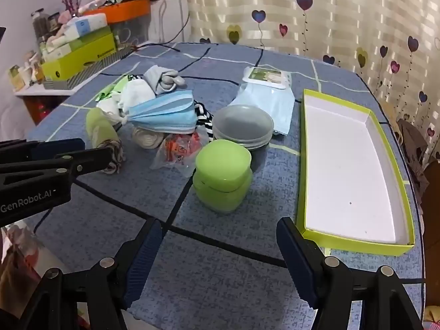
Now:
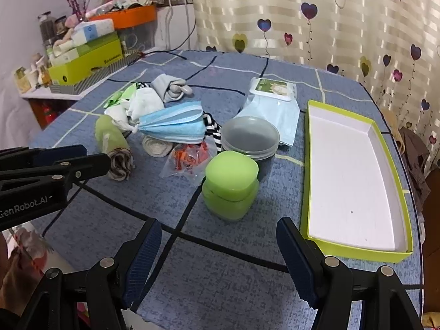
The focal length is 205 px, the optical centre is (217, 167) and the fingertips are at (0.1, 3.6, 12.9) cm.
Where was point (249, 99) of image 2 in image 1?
[242, 88]
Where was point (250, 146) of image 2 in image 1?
[243, 135]
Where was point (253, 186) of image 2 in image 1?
[247, 176]
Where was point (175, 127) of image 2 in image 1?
[165, 117]
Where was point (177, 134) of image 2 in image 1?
[168, 124]
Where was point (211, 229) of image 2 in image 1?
[202, 221]
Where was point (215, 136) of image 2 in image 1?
[207, 125]
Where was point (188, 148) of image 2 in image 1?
[179, 138]
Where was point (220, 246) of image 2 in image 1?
[213, 239]
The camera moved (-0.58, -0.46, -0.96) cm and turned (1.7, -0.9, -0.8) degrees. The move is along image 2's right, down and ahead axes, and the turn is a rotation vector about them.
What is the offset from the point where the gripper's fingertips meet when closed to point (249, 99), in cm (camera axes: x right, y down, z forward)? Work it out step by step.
Same point in image 1: (242, 88)
Lens distortion: small
With the camera's turn undone = (242, 88) rotated by (-1.7, 0.9, 0.8) degrees = (246, 95)
Shift in y = 95 − 99 = -4 px, too small to triangulate
Depth by eye ≈ 29.2 cm
Right of the camera ≈ 4.8 cm
Down from the camera ≈ -10.0 cm
From the fingertips = (right, down, depth) − fingertips = (4.8, -10.0, 29.2) − (0.1, 3.6, 12.9) = (4.7, -13.6, 16.3) cm
Between the fingers? no
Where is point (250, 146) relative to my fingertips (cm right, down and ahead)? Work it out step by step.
Same point in image 1: (243, 135)
Lens distortion: small
With the camera's turn undone = (243, 135) rotated by (-1.7, 0.9, 0.8) degrees = (247, 142)
Shift in y = 142 − 146 = -4 px, too small to triangulate
Depth by eye ≈ 22.2 cm
Right of the camera = (x − centre x) × depth ÷ focal length = (250 − 217) × 22.2 ÷ 205 = 3.6 cm
Down from the camera = (y − centre y) × depth ÷ focal length = (146 − 167) × 22.2 ÷ 205 = -2.3 cm
From the fingertips = (right, down, depth) − fingertips = (3.6, -2.3, 22.2) − (0.1, 3.6, 12.9) = (3.5, -5.9, 9.3) cm
Between the fingers? no
